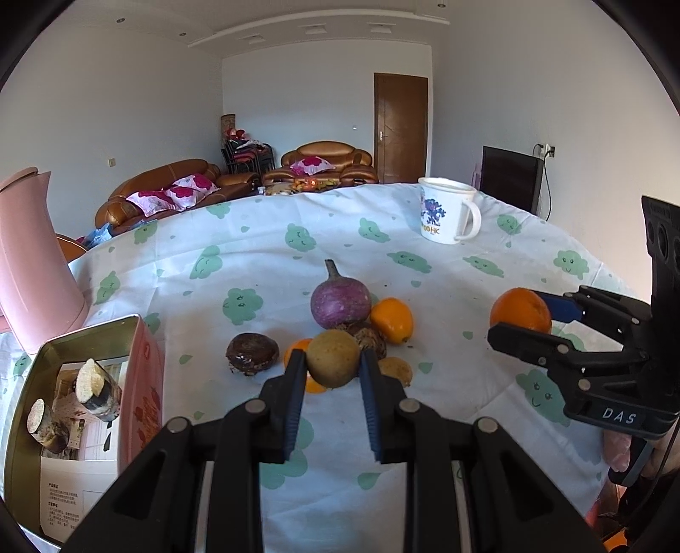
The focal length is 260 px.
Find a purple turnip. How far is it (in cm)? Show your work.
Pixel: (341, 300)
Endpoints: (315, 289), (370, 310)
Span in pixels = sqrt((370 - 315)**2 + (310 - 289)**2) = 59 px
True span ~ 4.8 cm
Distance = focal length * true span / span in pixels = 260 * 4.8 / 59 = 21.2 cm
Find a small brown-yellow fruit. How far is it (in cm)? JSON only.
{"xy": [334, 352], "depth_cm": 11.0}
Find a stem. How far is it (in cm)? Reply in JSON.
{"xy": [334, 275], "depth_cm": 22.5}
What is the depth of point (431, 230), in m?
0.39
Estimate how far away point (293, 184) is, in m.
2.08
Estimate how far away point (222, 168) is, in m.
3.68
